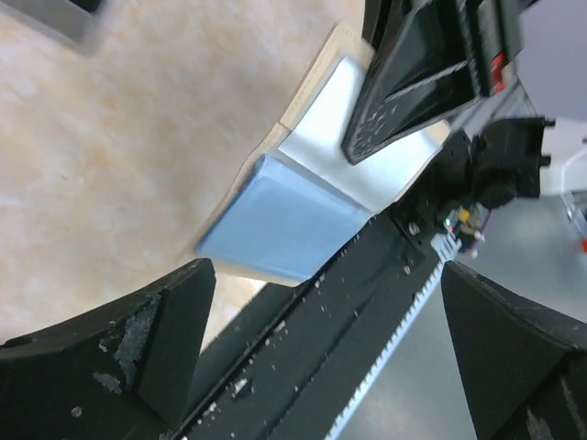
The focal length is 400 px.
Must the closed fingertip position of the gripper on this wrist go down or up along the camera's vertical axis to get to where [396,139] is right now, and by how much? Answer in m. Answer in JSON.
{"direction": "up", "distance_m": 0.065}

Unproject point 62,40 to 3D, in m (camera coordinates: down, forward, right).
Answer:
(-0.142, 0.327, -0.182)

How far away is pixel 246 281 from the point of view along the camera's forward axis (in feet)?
1.236

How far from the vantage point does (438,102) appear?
0.714 ft

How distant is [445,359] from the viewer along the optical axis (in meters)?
0.489

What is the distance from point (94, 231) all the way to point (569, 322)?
322 millimetres

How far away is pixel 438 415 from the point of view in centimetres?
47.2

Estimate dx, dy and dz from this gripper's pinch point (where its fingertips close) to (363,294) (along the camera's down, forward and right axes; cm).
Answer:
(6.4, 29.1, 6.7)

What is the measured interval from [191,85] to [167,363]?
0.315 m

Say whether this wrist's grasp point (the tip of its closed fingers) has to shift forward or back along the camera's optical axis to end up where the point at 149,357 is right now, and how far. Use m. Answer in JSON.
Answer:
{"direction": "back", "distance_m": 0.048}

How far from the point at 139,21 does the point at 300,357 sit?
34.4 cm

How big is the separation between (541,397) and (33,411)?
0.091 meters

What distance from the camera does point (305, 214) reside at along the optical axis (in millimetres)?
235

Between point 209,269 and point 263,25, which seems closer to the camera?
point 209,269

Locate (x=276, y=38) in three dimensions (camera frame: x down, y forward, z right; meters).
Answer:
(-0.196, 0.427, -0.017)

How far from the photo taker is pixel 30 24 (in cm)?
31.7

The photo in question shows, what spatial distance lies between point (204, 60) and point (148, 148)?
10.4 cm

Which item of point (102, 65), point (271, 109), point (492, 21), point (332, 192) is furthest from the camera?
point (271, 109)

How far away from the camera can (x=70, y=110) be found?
0.323 meters

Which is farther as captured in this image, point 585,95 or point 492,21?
point 585,95

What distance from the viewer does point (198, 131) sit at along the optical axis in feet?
1.221

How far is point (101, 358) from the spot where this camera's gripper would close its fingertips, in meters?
0.085

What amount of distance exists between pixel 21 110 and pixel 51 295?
13.9cm

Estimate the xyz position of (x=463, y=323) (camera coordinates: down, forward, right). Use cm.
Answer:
(3.3, 12.1, 5.4)

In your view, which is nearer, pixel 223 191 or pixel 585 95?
pixel 223 191

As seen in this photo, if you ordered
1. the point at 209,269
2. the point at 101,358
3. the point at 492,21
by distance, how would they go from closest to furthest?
1. the point at 101,358
2. the point at 209,269
3. the point at 492,21

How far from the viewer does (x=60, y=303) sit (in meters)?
0.304
